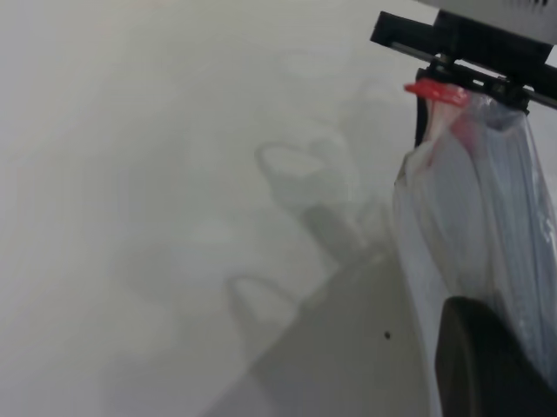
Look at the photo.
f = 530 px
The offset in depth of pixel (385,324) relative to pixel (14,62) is -63 millimetres.
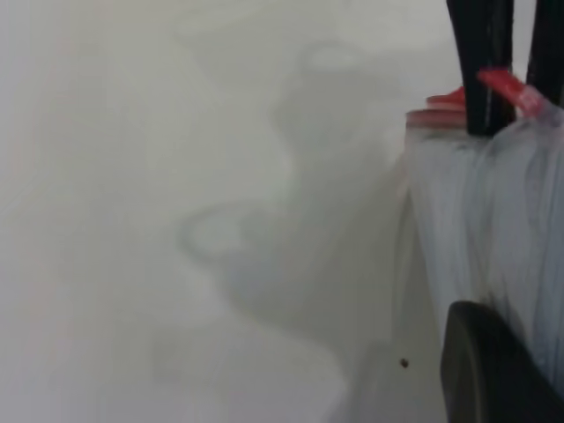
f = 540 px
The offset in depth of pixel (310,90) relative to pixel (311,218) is 67 millimetres.
